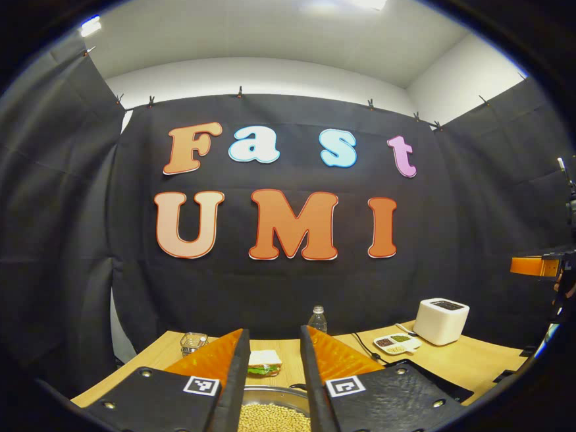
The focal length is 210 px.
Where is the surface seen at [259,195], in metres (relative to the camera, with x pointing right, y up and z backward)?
(-0.115, 0.092, -0.829)

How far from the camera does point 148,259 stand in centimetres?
75.3

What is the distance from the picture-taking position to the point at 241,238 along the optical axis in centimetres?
80.2

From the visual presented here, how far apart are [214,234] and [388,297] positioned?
2.758 feet

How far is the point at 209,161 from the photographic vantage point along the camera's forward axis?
2.803 ft

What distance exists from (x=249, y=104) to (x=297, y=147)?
1.350 feet

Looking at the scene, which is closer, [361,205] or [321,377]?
[321,377]

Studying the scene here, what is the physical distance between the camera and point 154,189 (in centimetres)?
80.8

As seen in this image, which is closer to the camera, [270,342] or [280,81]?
[270,342]

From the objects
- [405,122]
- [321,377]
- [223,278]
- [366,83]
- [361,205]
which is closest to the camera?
[321,377]

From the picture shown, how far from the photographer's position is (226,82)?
40.53 inches

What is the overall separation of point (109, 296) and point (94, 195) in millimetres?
524

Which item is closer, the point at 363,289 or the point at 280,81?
the point at 363,289

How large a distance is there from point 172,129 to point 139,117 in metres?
0.278

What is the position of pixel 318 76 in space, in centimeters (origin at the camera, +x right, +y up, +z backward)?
(24.2, 111.6, -116.7)

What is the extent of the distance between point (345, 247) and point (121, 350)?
3.935 ft

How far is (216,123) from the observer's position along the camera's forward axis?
2.985ft

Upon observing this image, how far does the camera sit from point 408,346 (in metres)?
0.487

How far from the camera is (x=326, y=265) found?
821 mm

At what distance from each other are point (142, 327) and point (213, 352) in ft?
3.188

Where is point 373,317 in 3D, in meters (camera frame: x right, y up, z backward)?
(0.405, -0.517, -0.807)

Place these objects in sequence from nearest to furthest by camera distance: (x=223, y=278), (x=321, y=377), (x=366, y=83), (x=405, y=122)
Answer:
1. (x=321, y=377)
2. (x=223, y=278)
3. (x=405, y=122)
4. (x=366, y=83)

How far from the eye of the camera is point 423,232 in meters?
0.888
